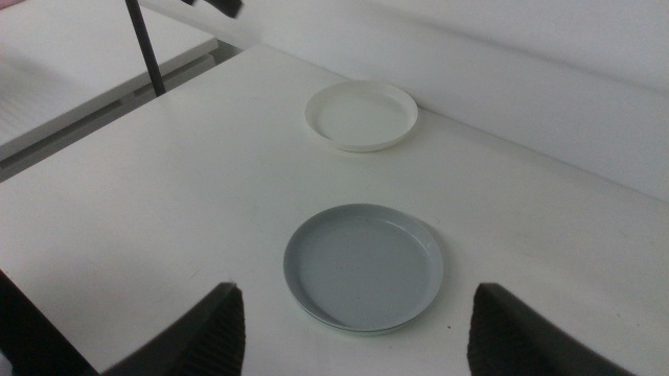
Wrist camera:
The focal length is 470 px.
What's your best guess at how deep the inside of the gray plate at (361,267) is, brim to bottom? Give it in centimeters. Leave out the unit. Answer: 1.2
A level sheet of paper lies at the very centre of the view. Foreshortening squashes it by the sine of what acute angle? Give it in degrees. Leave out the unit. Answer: 44
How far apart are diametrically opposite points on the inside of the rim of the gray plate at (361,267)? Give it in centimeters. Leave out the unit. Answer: 17.2
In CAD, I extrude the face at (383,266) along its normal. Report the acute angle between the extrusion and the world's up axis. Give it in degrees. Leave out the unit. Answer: 2
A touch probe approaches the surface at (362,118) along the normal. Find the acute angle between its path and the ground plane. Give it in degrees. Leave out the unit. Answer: 89
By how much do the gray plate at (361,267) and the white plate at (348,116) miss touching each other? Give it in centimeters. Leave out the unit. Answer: 11.9
